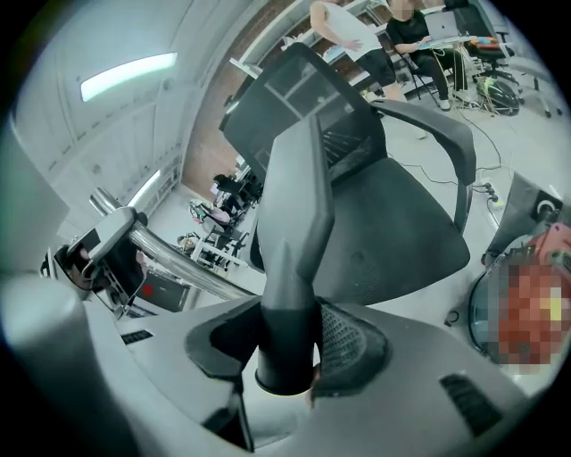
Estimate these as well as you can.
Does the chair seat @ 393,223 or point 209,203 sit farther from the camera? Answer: point 209,203
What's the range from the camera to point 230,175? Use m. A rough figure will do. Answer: about 3.8 meters
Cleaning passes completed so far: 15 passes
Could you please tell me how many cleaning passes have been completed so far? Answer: 15 passes
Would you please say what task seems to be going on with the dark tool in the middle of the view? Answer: Possibly cleaning an office chair
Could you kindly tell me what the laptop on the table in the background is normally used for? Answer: A laptop is normally used for computer work, such as typing and browsing.
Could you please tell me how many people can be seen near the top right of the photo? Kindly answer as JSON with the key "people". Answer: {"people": 2}
